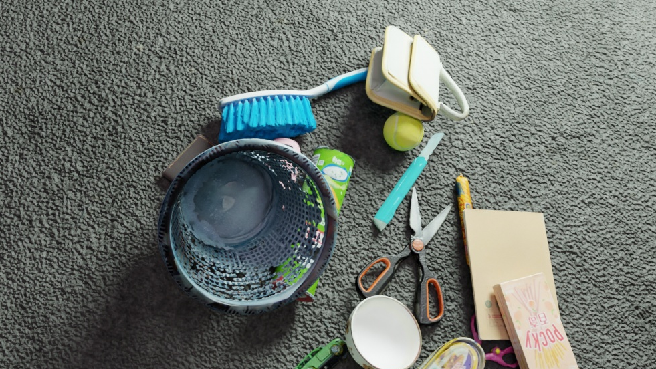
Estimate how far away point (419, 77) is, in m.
0.983
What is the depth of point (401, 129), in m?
0.974
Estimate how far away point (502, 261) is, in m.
0.961
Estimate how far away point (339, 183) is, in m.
0.905
